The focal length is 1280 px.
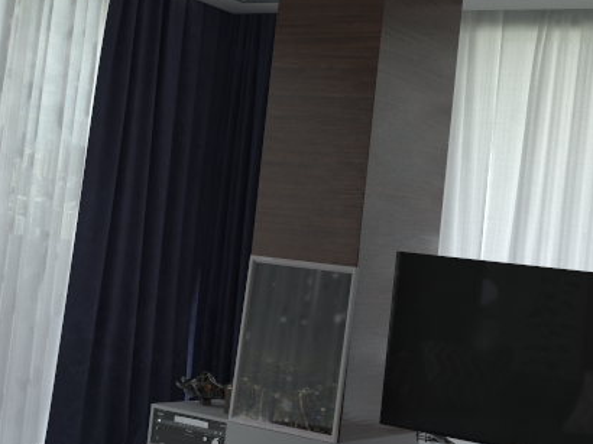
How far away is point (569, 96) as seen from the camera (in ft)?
21.2

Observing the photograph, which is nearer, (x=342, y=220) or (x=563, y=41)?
(x=342, y=220)

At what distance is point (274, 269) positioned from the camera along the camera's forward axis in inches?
212

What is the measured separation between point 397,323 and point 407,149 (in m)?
0.77

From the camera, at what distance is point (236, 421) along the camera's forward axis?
5.38 meters

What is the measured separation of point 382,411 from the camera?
5290 millimetres

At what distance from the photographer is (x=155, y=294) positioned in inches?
268

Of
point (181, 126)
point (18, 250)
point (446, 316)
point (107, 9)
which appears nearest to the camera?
point (446, 316)

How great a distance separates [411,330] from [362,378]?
11.5 inches

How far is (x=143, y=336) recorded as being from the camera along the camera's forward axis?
22.3 feet

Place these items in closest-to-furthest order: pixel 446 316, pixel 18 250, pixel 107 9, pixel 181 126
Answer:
1. pixel 446 316
2. pixel 18 250
3. pixel 107 9
4. pixel 181 126

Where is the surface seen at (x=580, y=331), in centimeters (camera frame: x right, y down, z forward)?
(104, 40, 493)

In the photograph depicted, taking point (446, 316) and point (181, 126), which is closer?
point (446, 316)

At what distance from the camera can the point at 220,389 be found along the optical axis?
5.84 m

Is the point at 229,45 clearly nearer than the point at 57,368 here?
No

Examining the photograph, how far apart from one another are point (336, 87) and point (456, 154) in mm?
1521

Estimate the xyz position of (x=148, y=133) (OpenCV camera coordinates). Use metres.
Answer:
(-0.77, -0.46, 6.65)

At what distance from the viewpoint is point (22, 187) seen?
592 cm

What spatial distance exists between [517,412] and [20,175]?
97.7 inches

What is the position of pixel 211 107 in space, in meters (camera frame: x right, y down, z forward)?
(-0.48, -0.65, 7.26)

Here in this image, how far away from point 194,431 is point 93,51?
77.3 inches

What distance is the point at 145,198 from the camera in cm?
666

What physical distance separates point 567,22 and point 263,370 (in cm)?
242
